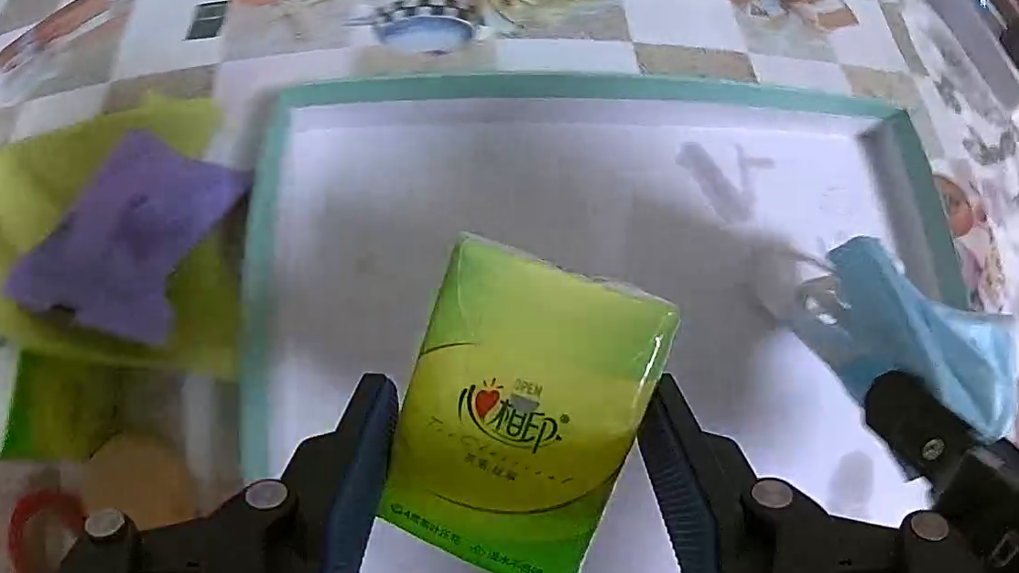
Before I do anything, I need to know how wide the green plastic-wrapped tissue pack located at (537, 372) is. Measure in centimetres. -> 4.3 cm
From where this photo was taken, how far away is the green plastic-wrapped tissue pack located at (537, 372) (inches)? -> 4.0 in
